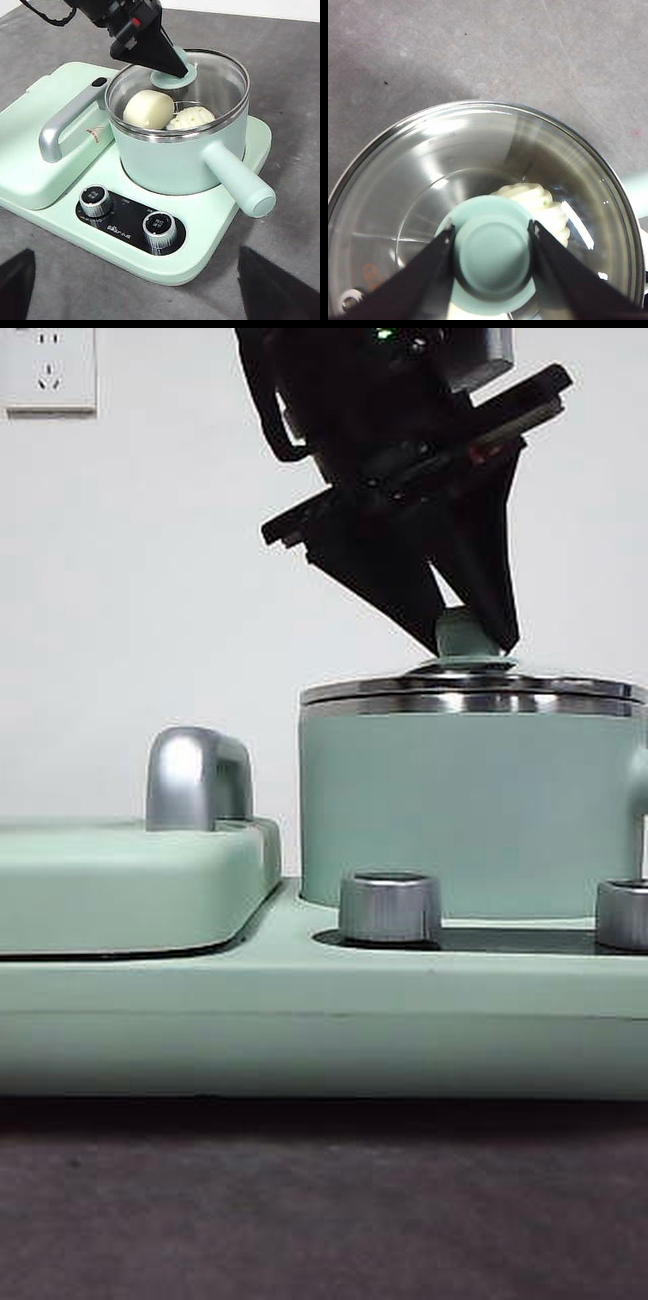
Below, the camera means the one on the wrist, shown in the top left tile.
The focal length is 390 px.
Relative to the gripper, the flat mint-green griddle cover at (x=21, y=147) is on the left.
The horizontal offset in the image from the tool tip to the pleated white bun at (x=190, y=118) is 6 cm right.
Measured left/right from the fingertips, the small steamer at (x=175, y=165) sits 4 cm right.
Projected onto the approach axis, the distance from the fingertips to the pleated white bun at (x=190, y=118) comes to 31 cm.
